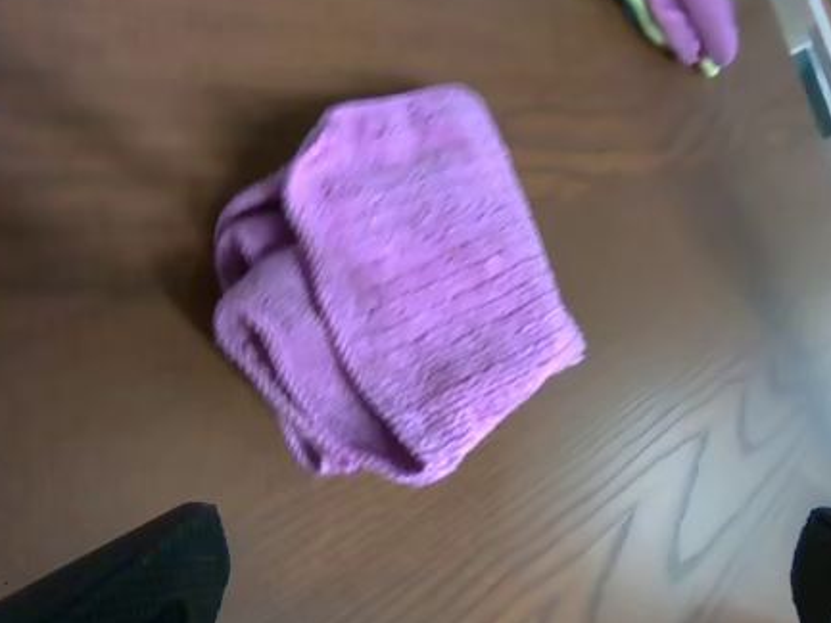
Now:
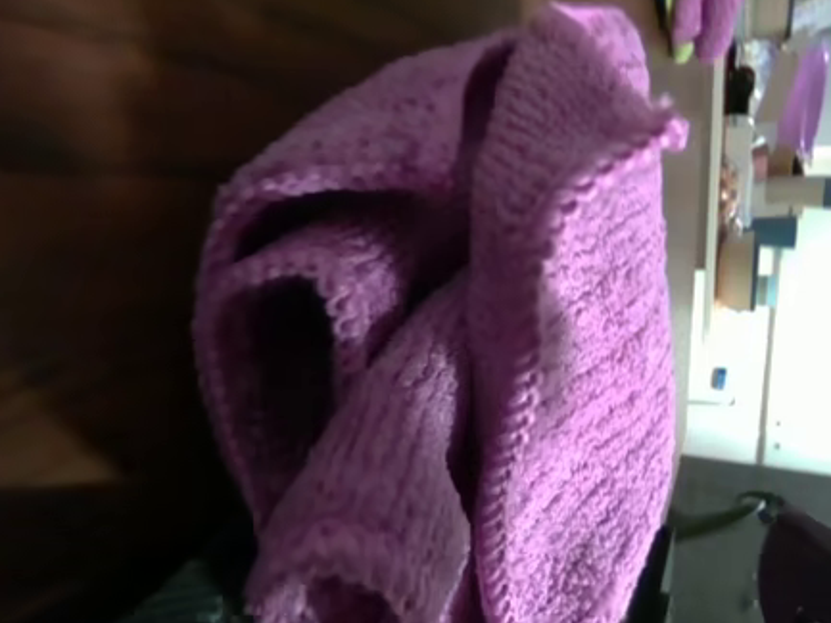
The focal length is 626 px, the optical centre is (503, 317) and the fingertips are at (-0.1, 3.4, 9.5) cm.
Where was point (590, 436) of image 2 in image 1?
[445, 305]
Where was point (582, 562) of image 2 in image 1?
[444, 370]
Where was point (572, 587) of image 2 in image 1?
[433, 380]
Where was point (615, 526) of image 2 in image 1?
[480, 356]
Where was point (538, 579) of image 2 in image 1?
[406, 372]
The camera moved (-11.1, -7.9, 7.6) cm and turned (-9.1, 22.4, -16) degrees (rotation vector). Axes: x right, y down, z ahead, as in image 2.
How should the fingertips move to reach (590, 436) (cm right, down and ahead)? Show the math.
Same point in image 1: (445, 305)
Lens distortion: small
With the camera's turn undone = (445, 305) rotated by (9.1, -22.4, 16) degrees = (196, 141)
Parallax in x = 196 - 590 = -394 px
Pixels from centre = 196 - 503 = -307 px
Depth = (focal length * move right - pixels from centre * move ahead) / parallax = (626 * (-11.1) - (-307) * 7.6) / (-394) = (-6948.6 - (-2333.2)) / (-394) = -4615.4 / (-394) = 11.7 cm
Right of the camera = (x - centre x) * depth / focal length = (590 - 503) * 11.7 / 626 = 1.6 cm
Down from the camera = (y - centre y) * depth / focal length = (436 - 317) * 11.7 / 626 = 2.2 cm
From the fingertips = (right, down, depth) - fingertips = (1.6, 2.2, 11.7) - (-0.1, 3.4, 9.5) = (1.7, -1.2, 2.2) cm
Between the fingers? no
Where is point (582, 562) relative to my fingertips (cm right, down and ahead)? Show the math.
Same point in image 1: (444, 370)
Lens distortion: small
With the camera's turn undone = (444, 370) rotated by (9.1, -22.4, 16) degrees = (176, 213)
Parallax in x = 176 - 582 = -406 px
Pixels from centre = 176 - 503 = -327 px
Depth = (focal length * move right - pixels from centre * move ahead) / parallax = (626 * (-11.1) - (-327) * 7.6) / (-406) = (-6948.6 - (-2485.2)) / (-406) = -4463.4 / (-406) = 11.0 cm
Right of the camera = (x - centre x) * depth / focal length = (582 - 503) * 11.0 / 626 = 1.4 cm
Down from the camera = (y - centre y) * depth / focal length = (562 - 317) * 11.0 / 626 = 4.3 cm
From the fingertips = (right, down, depth) - fingertips = (1.4, 4.3, 11.0) - (-0.1, 3.4, 9.5) = (1.5, 0.9, 1.5) cm
Between the fingers? maybe
